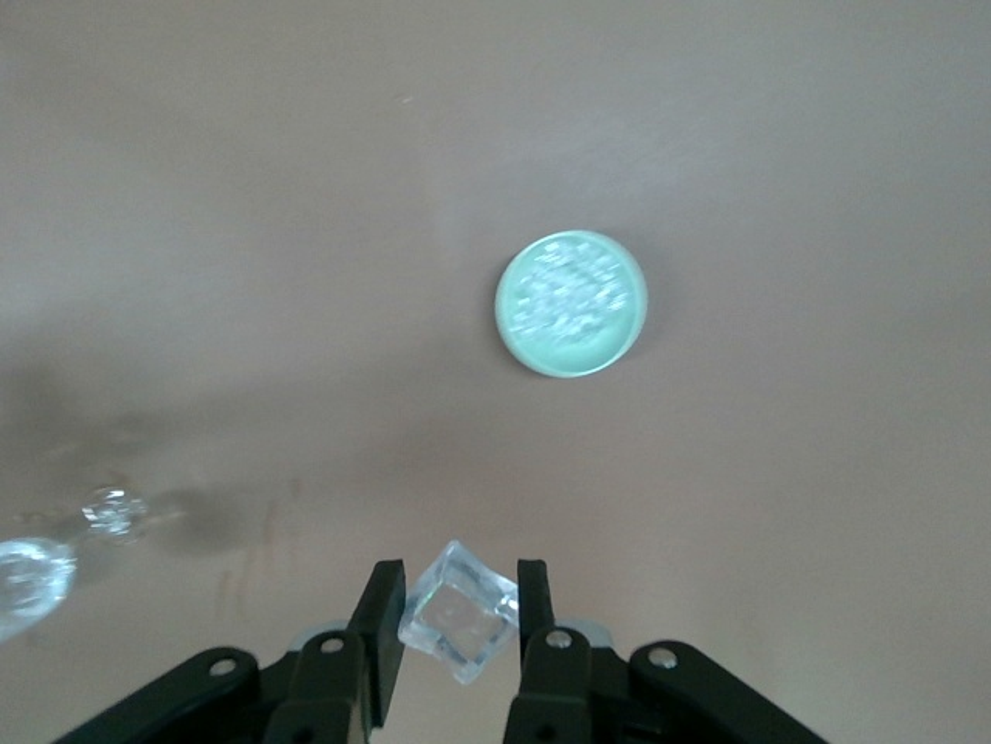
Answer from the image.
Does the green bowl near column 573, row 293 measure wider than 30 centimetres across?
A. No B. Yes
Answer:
A.
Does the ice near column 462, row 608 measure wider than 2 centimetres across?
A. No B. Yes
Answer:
B.
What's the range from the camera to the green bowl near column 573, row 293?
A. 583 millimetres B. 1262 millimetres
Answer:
A.
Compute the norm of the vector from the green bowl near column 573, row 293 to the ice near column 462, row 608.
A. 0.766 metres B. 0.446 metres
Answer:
B.
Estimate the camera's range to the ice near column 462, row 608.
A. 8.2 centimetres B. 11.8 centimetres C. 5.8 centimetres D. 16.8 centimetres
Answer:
D.
